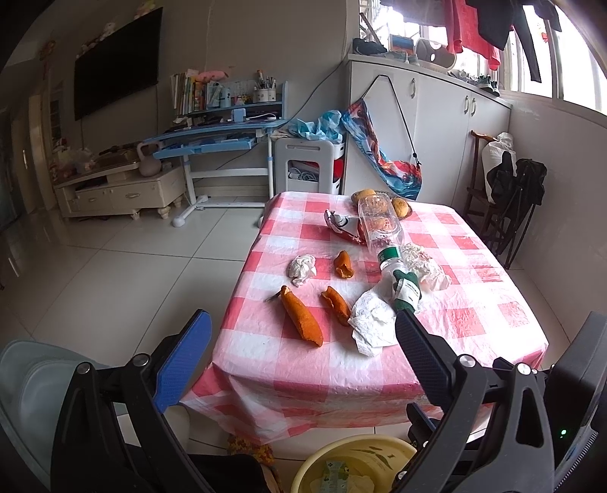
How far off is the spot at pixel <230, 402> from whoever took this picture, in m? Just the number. 0.259
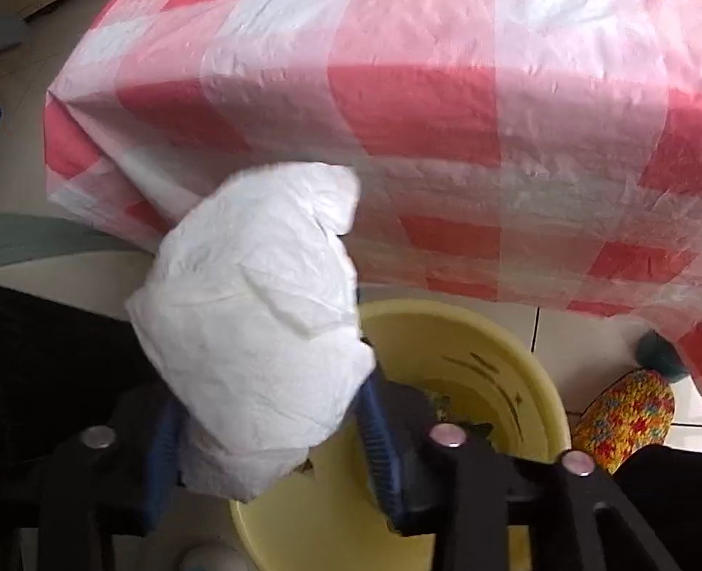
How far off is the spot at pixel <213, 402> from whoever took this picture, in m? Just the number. 0.092
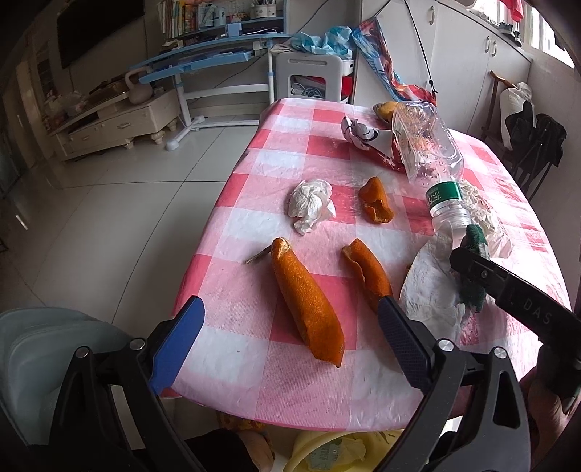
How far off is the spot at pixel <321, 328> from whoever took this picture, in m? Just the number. 0.118
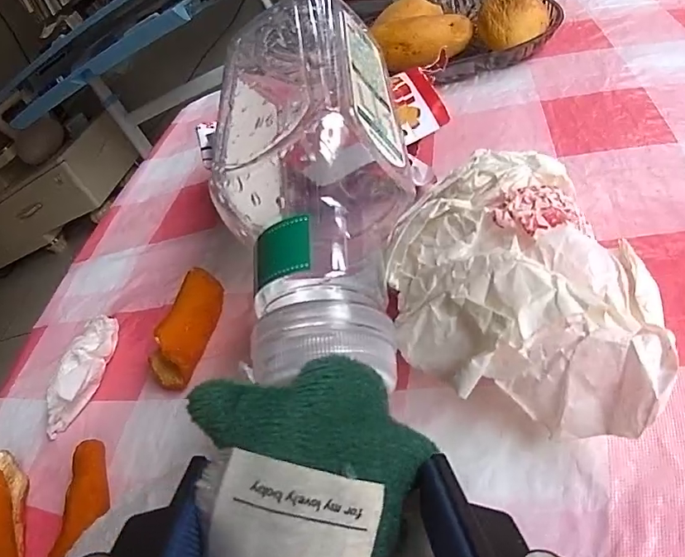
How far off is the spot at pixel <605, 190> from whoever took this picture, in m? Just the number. 0.172
